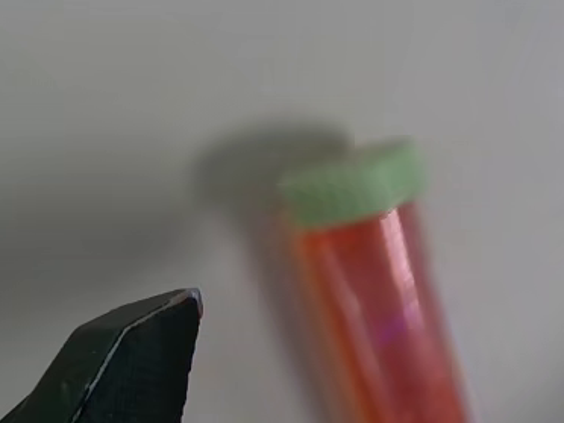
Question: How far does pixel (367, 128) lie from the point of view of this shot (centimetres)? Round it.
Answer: approx. 16 cm

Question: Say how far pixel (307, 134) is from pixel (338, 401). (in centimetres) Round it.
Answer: approx. 7 cm

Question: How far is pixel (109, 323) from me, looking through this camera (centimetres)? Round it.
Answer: approx. 8 cm

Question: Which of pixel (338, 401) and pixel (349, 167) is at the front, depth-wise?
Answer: pixel (349, 167)

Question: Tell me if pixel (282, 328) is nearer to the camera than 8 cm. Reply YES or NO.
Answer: NO

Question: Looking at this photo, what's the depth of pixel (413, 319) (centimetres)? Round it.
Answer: approx. 15 cm

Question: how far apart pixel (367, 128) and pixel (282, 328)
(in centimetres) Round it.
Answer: approx. 6 cm

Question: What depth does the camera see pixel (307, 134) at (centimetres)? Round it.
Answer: approx. 16 cm

